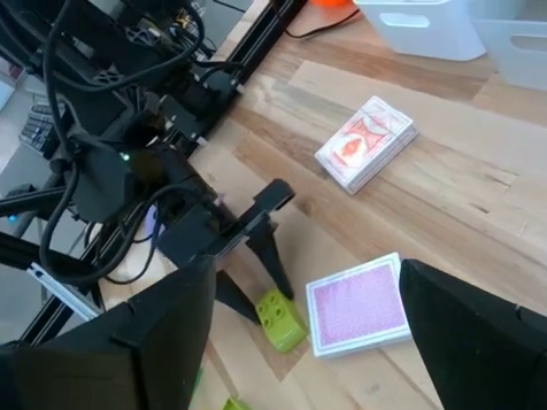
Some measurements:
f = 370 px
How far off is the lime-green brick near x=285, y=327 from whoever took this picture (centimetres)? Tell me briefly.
That's 35 centimeters.
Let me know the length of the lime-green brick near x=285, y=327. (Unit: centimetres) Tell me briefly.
I make the lime-green brick near x=285, y=327 about 6 centimeters.
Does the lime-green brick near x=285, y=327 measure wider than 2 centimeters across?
yes
